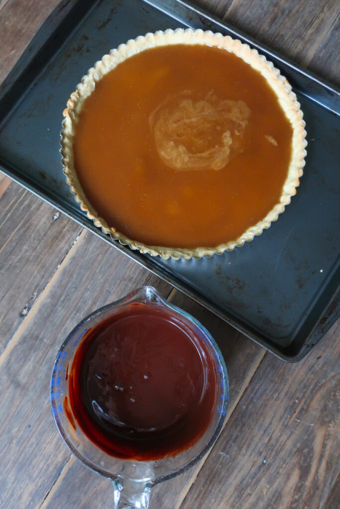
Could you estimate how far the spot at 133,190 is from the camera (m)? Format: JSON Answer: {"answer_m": 0.588}
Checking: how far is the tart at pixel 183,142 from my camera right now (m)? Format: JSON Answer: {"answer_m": 0.596}
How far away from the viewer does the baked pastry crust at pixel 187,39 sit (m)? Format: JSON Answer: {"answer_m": 0.602}
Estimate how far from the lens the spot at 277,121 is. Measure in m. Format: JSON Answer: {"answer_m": 0.598}
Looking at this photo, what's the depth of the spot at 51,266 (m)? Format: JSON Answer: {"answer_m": 0.608}
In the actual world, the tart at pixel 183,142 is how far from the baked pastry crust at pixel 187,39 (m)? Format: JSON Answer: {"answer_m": 0.107}
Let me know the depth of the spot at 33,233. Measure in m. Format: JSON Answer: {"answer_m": 0.610}
